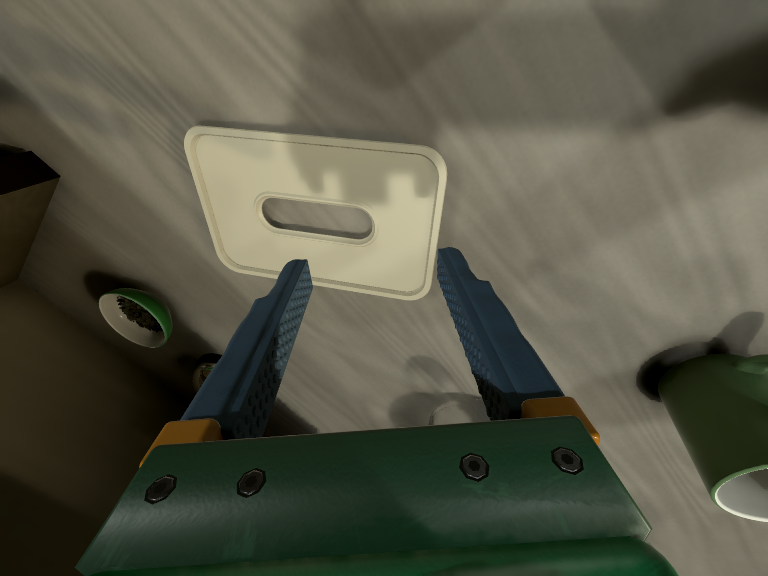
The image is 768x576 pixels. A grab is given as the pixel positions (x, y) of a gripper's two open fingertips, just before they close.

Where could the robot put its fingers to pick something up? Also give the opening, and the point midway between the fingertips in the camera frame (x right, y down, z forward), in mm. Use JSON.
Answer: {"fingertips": [[125, 275], [184, 331]], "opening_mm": 90, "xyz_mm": [-273, 20, 392]}

